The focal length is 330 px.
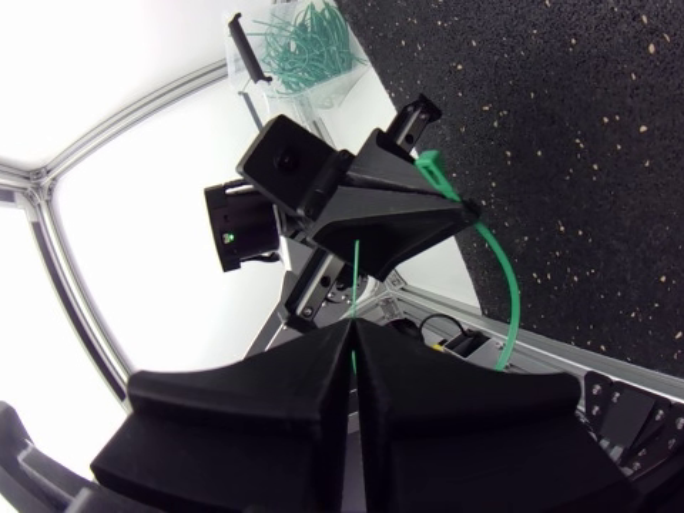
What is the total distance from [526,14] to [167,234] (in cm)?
79.3

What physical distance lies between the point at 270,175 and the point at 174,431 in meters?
0.165

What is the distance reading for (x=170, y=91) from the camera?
25.10 inches

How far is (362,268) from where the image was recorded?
17.3 cm

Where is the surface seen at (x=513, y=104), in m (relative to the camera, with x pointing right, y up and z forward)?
(0.153, 0.135, 0.238)

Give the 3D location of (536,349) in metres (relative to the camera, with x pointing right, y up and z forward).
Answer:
(0.247, -0.123, 0.350)

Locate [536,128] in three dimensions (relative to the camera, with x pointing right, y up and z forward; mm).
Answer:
(169, 110, 229)

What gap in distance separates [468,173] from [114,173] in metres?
0.787

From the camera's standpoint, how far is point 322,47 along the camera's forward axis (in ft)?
1.335

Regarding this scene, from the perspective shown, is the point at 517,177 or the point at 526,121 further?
the point at 517,177

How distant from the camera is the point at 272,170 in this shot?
184mm

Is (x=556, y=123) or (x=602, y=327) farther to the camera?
(x=602, y=327)

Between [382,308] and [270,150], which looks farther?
[382,308]

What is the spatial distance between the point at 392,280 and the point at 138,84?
786 mm

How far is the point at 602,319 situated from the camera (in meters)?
0.250

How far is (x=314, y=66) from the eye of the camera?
418mm

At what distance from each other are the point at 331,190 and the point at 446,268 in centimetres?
42.3

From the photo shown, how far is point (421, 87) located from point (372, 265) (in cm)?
27.7

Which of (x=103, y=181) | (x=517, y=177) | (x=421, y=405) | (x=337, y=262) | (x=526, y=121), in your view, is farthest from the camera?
(x=103, y=181)

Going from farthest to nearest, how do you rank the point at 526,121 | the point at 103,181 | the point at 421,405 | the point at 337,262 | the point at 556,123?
the point at 103,181 > the point at 526,121 > the point at 556,123 > the point at 337,262 > the point at 421,405

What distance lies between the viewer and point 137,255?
688mm

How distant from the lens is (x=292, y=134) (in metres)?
0.183

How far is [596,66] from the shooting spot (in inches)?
5.63
